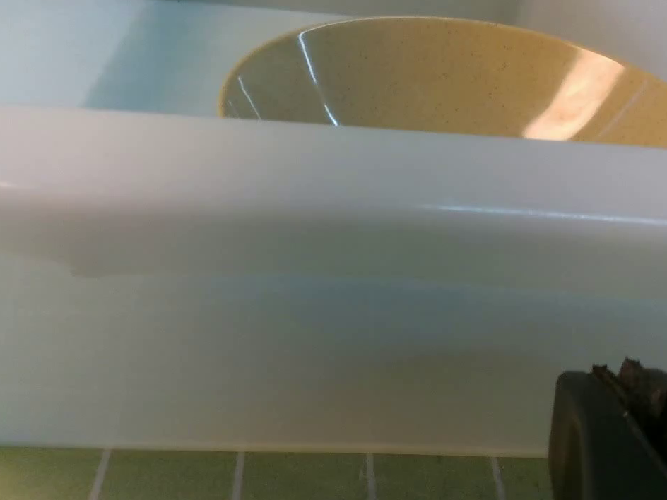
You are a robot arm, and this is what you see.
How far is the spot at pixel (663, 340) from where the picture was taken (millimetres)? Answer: 182 millimeters
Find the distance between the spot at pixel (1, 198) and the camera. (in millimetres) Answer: 139 millimeters
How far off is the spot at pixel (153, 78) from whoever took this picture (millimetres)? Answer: 488 millimeters
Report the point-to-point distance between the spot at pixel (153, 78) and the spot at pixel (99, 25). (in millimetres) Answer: 101 millimeters
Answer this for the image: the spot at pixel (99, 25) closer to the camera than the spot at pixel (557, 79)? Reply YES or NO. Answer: NO
